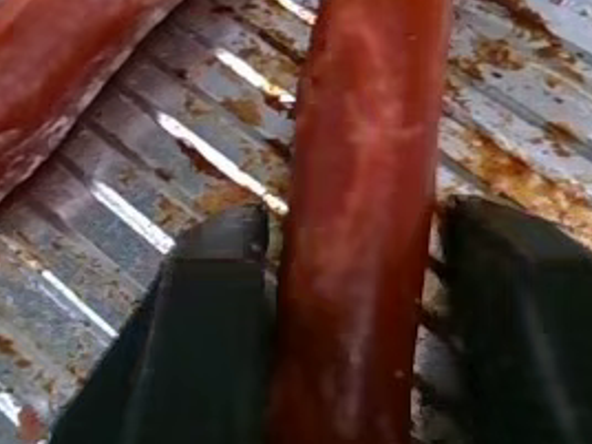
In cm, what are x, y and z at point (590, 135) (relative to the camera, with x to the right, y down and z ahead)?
(3.9, -1.1, 11.3)

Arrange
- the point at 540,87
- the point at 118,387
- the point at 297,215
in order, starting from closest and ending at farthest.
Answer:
1. the point at 118,387
2. the point at 297,215
3. the point at 540,87

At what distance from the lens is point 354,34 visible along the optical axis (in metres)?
0.098

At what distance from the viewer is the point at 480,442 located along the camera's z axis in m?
0.093

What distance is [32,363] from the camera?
0.099m

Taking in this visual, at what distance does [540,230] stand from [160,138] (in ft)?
0.163

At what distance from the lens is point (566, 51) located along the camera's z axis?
119 millimetres

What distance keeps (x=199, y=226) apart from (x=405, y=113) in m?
0.026

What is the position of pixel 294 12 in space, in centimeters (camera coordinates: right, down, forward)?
(0.0, -3.0, 12.3)

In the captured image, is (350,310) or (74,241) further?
(74,241)

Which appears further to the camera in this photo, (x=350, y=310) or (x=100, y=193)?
(x=100, y=193)

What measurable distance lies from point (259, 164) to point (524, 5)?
4.6cm

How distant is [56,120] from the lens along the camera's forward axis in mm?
105

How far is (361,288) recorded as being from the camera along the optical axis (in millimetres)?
87

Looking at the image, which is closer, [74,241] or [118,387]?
[118,387]

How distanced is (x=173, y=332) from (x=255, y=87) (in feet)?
0.169

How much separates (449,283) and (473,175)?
0.017 m

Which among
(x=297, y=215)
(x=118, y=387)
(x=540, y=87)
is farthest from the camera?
(x=540, y=87)

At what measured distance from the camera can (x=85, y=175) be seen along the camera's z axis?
11.0 centimetres

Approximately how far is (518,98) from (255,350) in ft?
0.200

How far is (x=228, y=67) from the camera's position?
118 millimetres

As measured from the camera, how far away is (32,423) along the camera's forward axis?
0.314 ft

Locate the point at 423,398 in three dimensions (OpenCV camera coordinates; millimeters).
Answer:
(14, 19, 98)
